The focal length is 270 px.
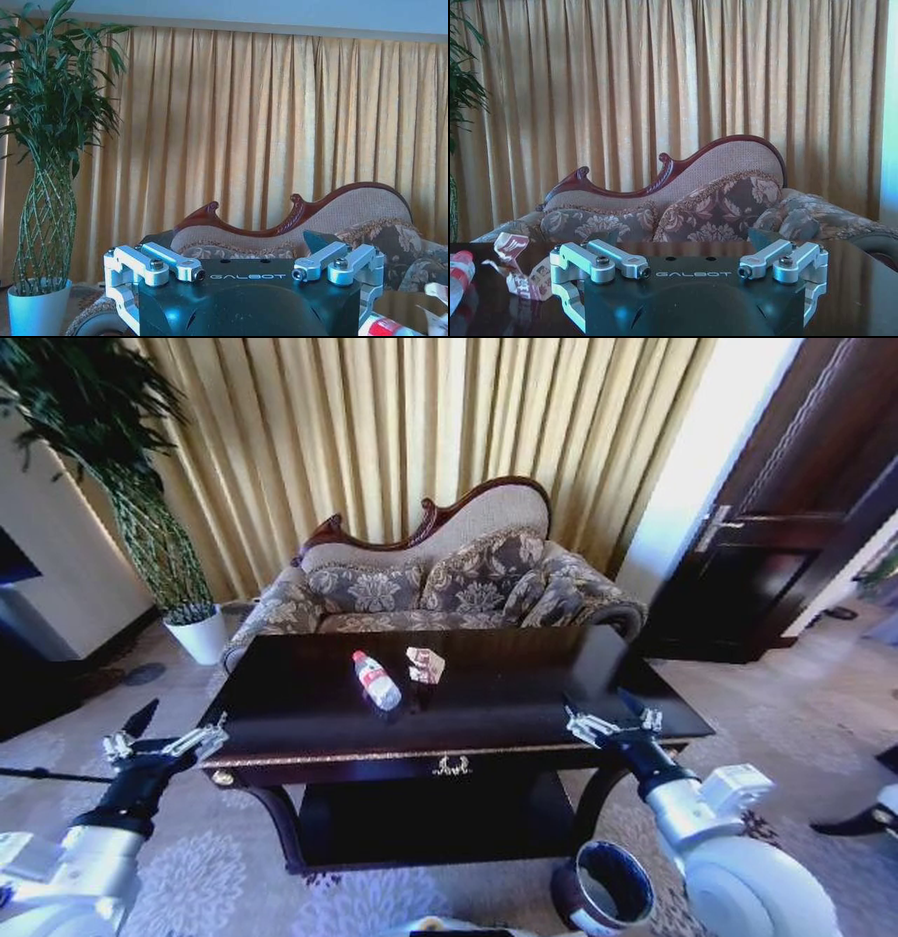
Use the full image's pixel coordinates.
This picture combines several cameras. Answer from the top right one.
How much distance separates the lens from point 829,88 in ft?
7.46

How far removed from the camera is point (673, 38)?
2271 millimetres

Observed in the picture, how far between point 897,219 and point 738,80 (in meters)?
1.51

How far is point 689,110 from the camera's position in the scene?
228.3 cm

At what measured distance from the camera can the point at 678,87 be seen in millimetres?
2310

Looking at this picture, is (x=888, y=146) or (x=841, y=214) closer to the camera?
(x=841, y=214)

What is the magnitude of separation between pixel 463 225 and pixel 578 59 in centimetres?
185.8

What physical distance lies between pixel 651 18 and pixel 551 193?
5.301 feet

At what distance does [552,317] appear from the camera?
1.311 ft

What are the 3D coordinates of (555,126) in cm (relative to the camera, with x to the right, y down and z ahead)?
(-101.1, -38.1, 240.1)

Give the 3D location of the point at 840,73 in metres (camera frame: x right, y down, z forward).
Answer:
(1.427, -0.811, 2.277)

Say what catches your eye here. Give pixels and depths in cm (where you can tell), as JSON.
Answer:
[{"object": "bottle", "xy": [458, 275]}, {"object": "wrapper", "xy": [516, 269], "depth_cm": 42.1}]

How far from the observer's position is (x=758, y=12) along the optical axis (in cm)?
225.3

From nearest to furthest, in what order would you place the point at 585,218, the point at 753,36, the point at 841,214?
the point at 841,214 → the point at 585,218 → the point at 753,36

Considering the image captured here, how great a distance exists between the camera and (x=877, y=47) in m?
2.20

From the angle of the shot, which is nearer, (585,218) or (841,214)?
(841,214)

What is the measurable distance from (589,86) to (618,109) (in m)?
0.32

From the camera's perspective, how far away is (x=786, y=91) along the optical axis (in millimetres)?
2295
